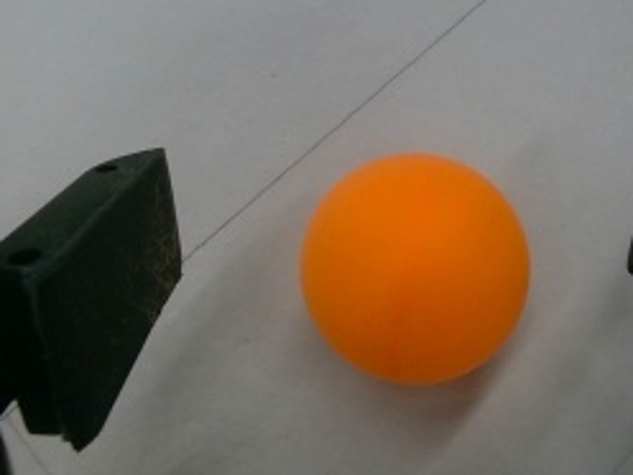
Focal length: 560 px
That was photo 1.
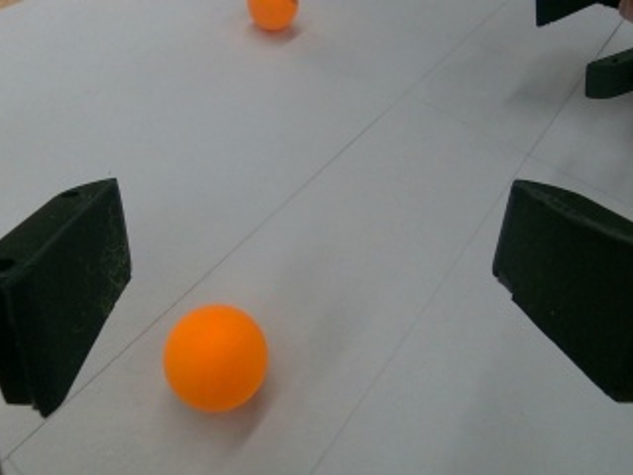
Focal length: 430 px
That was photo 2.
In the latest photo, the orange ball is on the left.
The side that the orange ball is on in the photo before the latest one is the right.
